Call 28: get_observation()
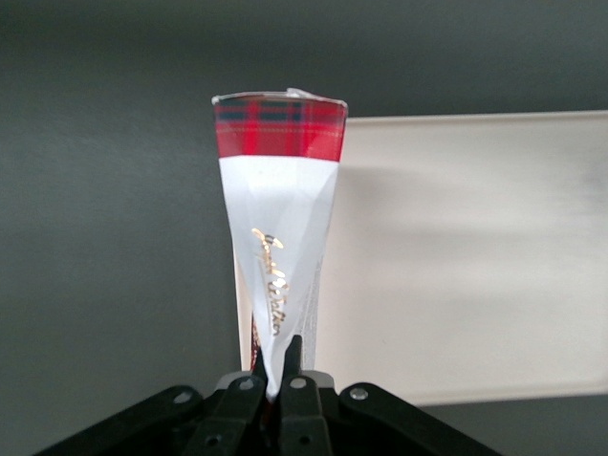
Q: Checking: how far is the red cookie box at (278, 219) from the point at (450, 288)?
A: 27.1 centimetres.
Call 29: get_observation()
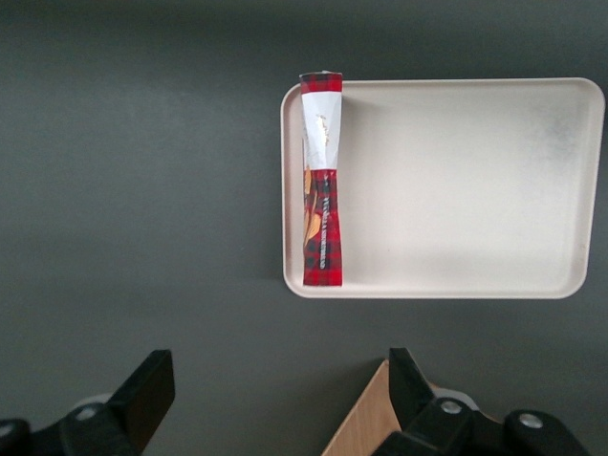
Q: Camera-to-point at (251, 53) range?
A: 44.7 centimetres.
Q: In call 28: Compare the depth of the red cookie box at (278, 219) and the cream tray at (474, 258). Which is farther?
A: The cream tray.
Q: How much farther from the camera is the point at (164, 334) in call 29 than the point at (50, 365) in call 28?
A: 16.0 centimetres.
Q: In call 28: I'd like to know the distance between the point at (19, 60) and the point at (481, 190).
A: 41.1 centimetres.
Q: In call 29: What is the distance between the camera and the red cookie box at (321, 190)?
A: 36.0 centimetres.
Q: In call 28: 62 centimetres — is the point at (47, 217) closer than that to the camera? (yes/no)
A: Yes.
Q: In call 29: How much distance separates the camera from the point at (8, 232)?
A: 49.6 centimetres.
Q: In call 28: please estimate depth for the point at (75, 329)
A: 34.1 centimetres.
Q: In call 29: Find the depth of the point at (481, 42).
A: 43.0 centimetres.
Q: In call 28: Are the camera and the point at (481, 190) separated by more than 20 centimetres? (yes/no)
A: Yes.
